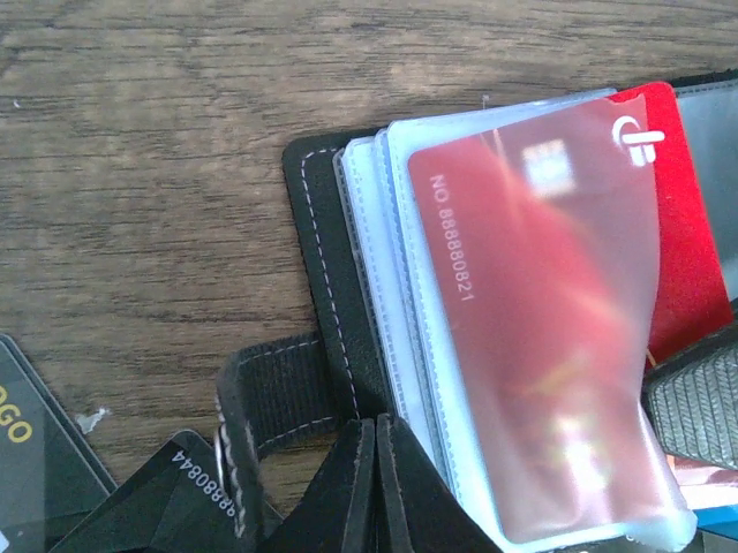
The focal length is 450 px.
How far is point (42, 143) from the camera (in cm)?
9.0
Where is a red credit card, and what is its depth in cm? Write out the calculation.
Position in the image: (539, 206)
Endpoints: (537, 118), (643, 519)
Size in the image = sqrt((643 - 537)^2 + (519 - 118)^2) = 415 px
Actual size: about 8.7 cm
Distance from the camera = focal length * actual size / size in the image = 450 * 8.7 / 415 = 9.4 cm
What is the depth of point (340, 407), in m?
0.096
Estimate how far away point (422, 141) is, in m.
0.094
